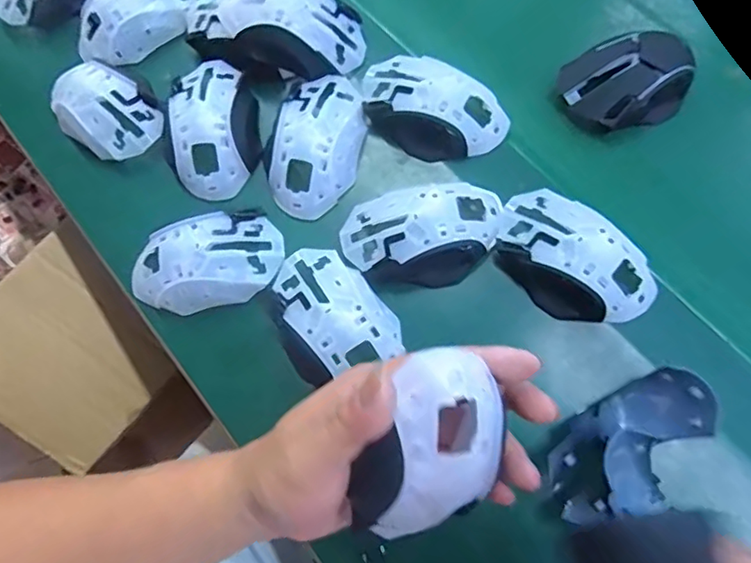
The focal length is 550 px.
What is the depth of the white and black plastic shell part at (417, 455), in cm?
25.4
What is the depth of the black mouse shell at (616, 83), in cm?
44.0
